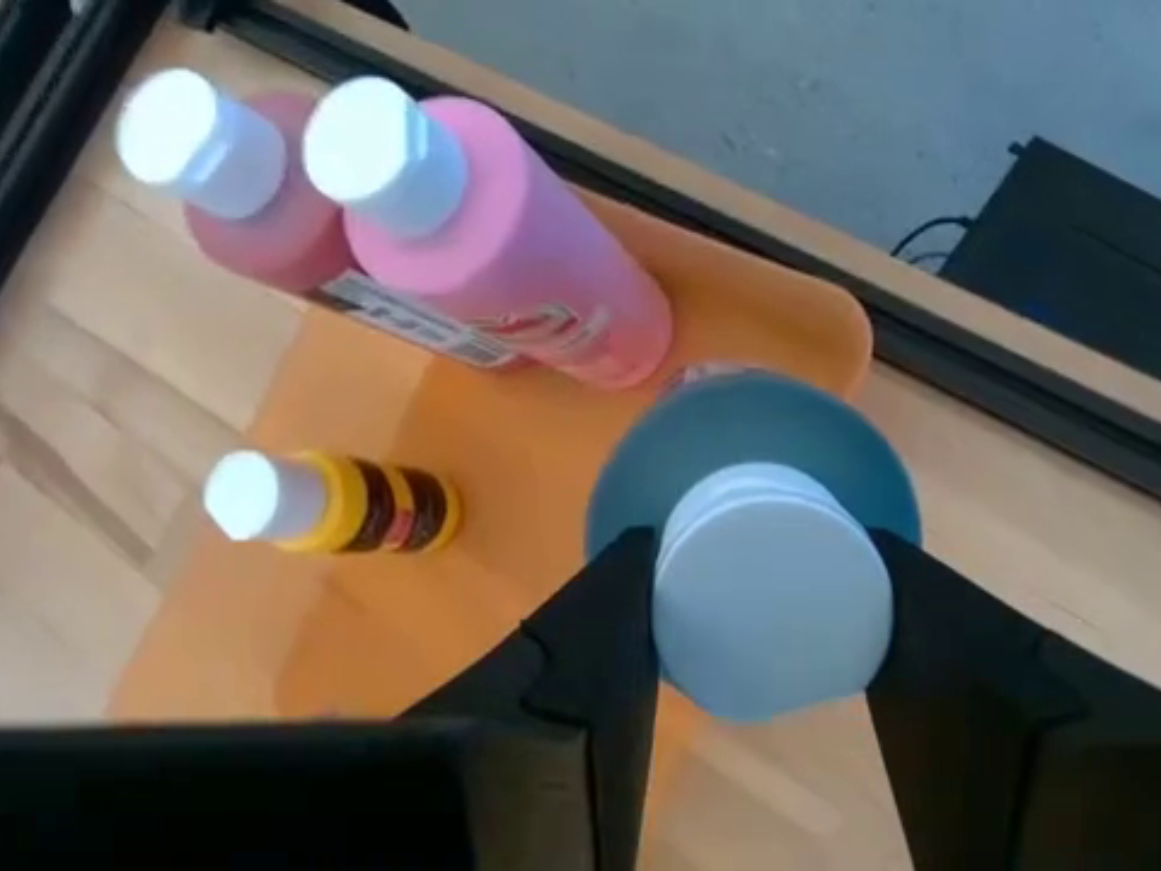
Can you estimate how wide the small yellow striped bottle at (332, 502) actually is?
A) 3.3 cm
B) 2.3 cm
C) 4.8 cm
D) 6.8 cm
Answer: A)
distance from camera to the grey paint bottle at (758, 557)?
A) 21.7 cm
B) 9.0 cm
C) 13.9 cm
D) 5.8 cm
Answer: B)
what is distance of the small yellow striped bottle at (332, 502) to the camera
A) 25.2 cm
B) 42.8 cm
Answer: A)
